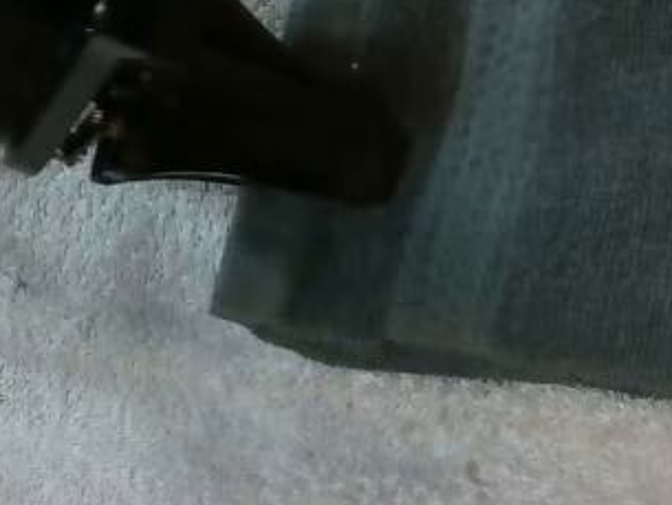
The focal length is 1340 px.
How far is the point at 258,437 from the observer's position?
36.7 cm

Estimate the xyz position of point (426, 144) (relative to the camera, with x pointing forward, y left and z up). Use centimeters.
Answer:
(35.4, -2.4, 2.9)

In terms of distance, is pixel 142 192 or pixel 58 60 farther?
pixel 142 192

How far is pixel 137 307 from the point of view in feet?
1.28

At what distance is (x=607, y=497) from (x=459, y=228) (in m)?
0.08

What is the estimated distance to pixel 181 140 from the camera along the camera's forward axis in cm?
30.3

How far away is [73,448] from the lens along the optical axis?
387 millimetres

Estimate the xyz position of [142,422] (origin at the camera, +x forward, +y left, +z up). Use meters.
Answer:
(0.381, 0.055, -0.048)

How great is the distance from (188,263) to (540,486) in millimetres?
121

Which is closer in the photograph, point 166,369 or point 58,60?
point 58,60

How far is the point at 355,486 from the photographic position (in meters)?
0.35

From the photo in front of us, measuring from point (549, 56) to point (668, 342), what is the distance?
0.08 m

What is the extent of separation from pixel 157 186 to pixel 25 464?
90 mm

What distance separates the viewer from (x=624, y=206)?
33.1 cm

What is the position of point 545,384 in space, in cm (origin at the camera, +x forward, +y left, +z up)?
(34.1, -5.3, -3.4)

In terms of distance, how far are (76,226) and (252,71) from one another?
127 millimetres

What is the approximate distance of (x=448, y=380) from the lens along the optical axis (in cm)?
35.1

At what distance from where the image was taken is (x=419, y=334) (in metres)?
0.34

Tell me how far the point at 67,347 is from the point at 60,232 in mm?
36

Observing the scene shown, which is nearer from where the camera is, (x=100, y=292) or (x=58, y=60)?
(x=58, y=60)

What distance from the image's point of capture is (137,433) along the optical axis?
381 millimetres
